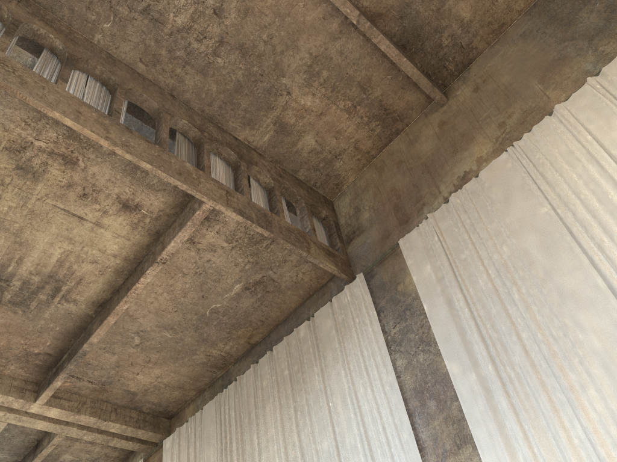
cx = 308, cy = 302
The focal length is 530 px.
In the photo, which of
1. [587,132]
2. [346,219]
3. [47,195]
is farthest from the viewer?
[346,219]

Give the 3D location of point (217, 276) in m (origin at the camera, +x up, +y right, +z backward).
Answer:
(0.55, -1.91, -11.14)

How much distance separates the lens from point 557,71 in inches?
356

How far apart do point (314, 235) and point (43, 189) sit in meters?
5.08

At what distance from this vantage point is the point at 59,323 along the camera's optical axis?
1149 cm

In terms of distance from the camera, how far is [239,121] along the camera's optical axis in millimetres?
11010

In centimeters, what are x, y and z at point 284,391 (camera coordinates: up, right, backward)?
(-188, -52, -1118)

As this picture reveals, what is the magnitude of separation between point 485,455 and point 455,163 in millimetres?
5544

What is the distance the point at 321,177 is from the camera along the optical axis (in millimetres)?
12345

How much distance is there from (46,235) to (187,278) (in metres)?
2.74

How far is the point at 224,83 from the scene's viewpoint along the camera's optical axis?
10.4 meters

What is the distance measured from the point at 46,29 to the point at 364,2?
5.50 meters

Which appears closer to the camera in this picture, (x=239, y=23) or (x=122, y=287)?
(x=239, y=23)

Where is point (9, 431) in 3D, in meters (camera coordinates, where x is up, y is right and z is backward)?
(-3.46, -8.02, -14.22)

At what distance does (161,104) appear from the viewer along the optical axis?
9.84 m

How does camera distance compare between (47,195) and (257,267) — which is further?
(257,267)

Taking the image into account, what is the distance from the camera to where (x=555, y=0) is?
9708 millimetres

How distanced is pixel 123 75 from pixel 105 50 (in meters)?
0.62

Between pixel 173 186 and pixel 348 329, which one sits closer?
pixel 173 186

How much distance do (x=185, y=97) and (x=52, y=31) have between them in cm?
253

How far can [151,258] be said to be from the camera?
10.1m

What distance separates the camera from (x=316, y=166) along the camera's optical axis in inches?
477

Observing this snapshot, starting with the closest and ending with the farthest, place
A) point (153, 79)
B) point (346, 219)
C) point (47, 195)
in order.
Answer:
point (47, 195), point (153, 79), point (346, 219)
